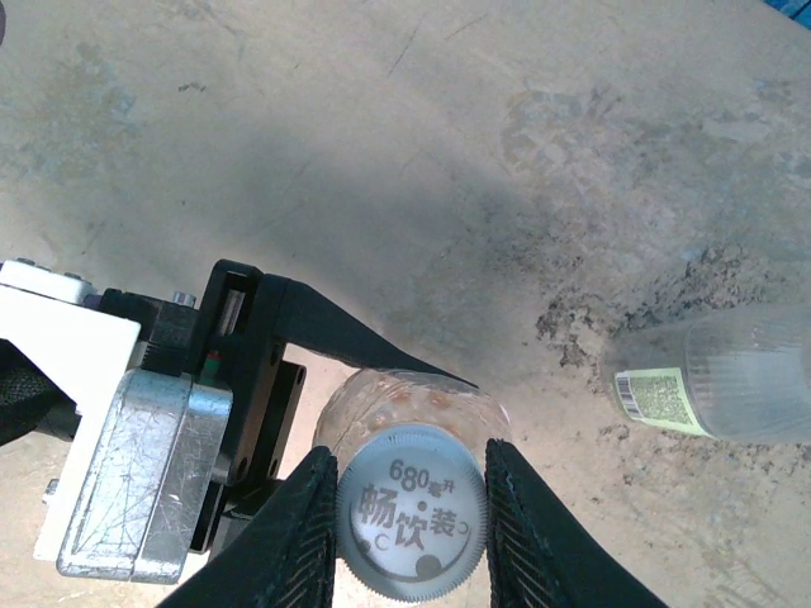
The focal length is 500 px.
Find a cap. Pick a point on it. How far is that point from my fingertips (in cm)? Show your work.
Where the fingertips would meet: at (413, 470), depth ≈ 9.6 cm
Cap: at (412, 497), depth ≈ 9.0 cm
Forward = object depth − fingertip depth = 9.0 − 9.6 = -0.6 cm
Right of the fingertips ≈ 0.0 cm
Down from the fingertips ≈ 0.3 cm
Total distance = √(forward² + right² + down²) = √((-0.6)² + 0.0² + 0.3²) = 0.7 cm
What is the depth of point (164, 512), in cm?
9.9
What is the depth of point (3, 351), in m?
0.153
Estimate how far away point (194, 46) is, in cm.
39.6
